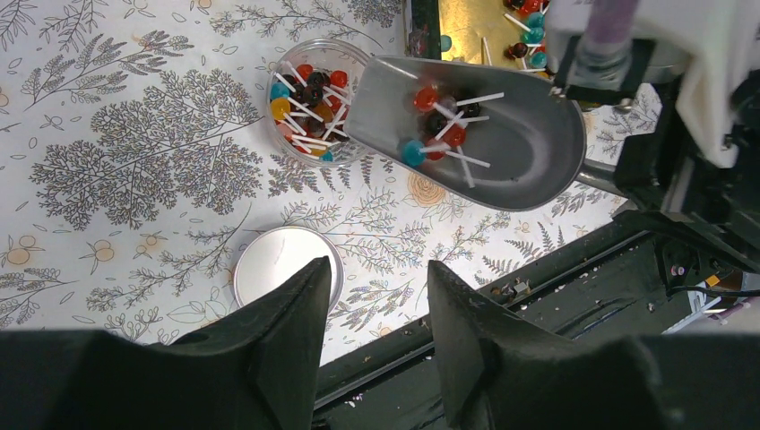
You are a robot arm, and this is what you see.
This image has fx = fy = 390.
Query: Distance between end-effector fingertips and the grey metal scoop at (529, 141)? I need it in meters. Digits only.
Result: 0.155
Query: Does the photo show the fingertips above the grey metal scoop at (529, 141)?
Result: no
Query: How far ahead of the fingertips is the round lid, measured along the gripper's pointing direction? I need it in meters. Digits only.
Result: 0.097
